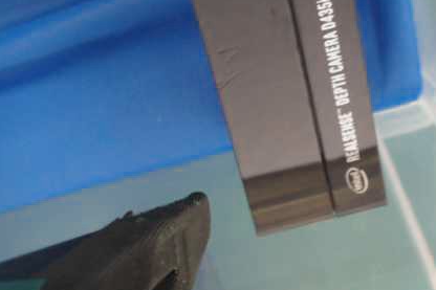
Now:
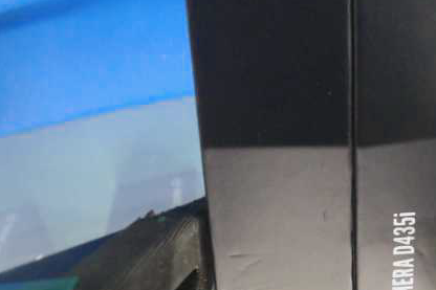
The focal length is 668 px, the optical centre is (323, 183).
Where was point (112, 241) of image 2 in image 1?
on the gripper
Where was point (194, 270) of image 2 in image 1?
on the gripper
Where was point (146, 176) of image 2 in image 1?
hidden
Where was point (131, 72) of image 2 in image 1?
[125, 142]
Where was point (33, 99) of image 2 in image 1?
[16, 178]
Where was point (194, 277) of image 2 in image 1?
on the gripper
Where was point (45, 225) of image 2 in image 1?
out of view
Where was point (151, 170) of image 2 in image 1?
hidden
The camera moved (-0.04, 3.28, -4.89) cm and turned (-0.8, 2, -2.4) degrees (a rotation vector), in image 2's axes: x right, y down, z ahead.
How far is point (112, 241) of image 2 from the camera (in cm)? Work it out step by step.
Same point in image 1: it moves with the camera, so can't triangulate
Depth by eye ~ 12.7 cm
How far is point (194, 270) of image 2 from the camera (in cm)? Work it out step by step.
Same point in image 1: it moves with the camera, so can't triangulate
Depth by eye ~ 15.3 cm
